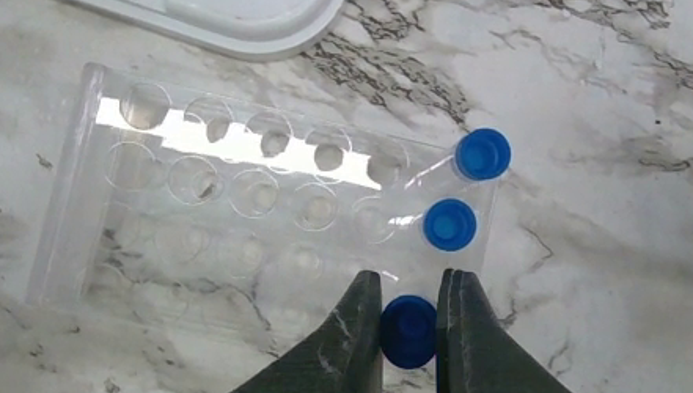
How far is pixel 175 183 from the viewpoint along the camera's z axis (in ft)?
0.824

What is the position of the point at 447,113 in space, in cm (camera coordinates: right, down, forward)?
(3.8, -3.1, 25.3)

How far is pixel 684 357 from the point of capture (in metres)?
0.247

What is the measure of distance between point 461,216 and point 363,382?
79 millimetres

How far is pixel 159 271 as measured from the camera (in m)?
0.250

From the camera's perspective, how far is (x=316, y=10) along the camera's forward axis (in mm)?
242

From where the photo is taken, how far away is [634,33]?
25.4 cm

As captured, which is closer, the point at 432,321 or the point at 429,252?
the point at 432,321

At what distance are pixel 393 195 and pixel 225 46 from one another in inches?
3.09

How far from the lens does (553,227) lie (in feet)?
0.821

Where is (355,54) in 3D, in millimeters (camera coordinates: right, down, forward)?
(4, -52, 254)

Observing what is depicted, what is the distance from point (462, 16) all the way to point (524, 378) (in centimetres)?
19.4

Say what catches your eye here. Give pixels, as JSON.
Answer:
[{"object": "clear tube rack", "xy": [173, 225]}, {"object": "clear blue-capped tube", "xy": [409, 332]}]

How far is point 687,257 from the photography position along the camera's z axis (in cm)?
24.9

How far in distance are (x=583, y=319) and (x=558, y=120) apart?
0.252 feet

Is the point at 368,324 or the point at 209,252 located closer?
the point at 368,324

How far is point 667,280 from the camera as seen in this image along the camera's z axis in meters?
0.249
